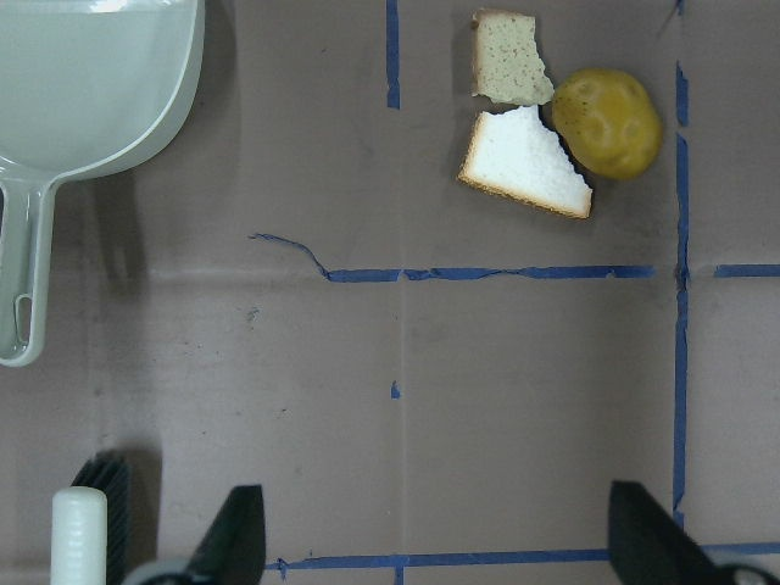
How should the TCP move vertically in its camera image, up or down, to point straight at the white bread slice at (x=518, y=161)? Camera frame says up.
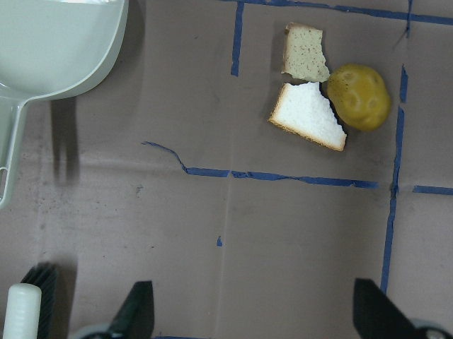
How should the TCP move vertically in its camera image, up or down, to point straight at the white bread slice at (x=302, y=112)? Camera frame says up.
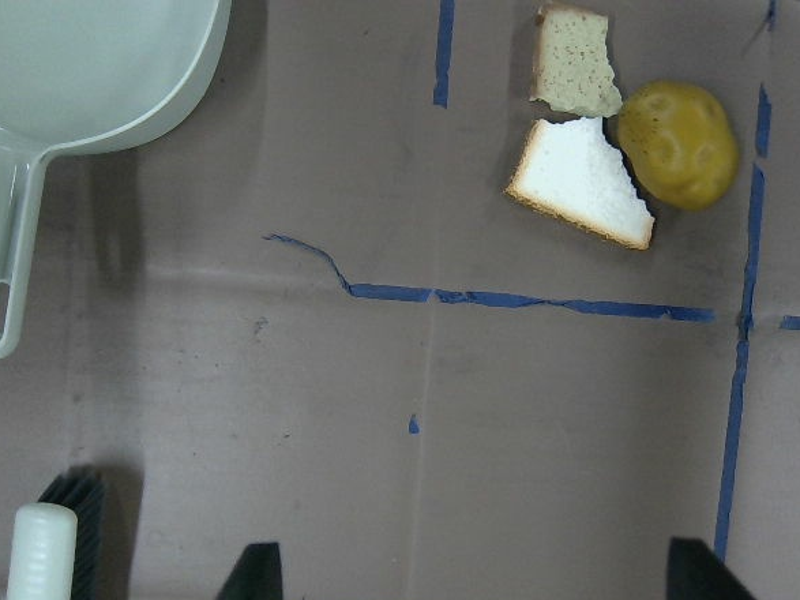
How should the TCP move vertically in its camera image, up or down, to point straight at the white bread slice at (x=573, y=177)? Camera frame says up.
